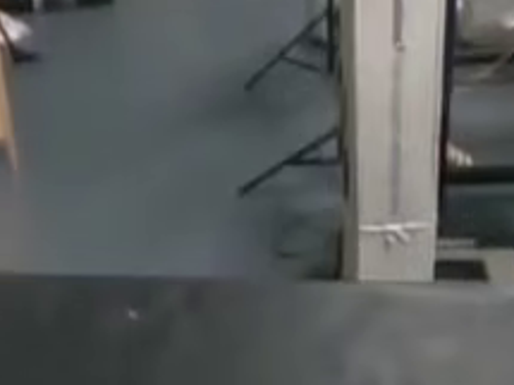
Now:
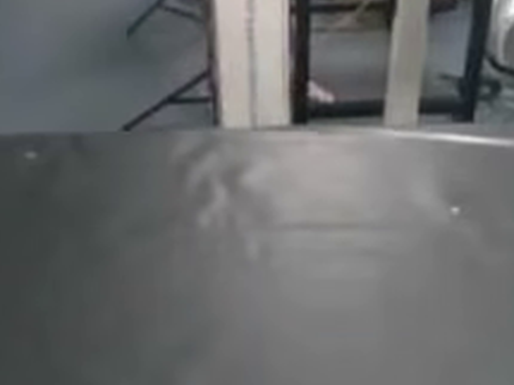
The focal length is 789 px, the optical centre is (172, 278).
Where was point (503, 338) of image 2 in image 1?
out of view
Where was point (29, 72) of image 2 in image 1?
[146, 126]
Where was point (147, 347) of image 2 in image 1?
out of view
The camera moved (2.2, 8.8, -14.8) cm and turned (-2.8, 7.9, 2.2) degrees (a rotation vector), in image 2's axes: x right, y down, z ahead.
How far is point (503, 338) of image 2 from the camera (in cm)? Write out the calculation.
Same point in image 1: out of view, so can't triangulate
Estimated depth ≈ 37.3 cm
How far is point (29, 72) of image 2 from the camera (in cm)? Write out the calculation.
Same point in image 1: (146, 126)
Lens distortion: small
Without the rotation = (146, 126) rotated by (2.8, -7.9, -2.2) degrees = (28, 86)
Parallax in y = 86 - 72 = 14 px
Pixels from centre = 86 - 278 = -192 px
Depth = (focal length · move down - pixels from centre · move ahead) / parallax = (789 · 8.8 - (-192) · (-14.8)) / 14 = (6943.2 - 2841.6) / 14 = 4101.6 / 14 = 293.0 cm
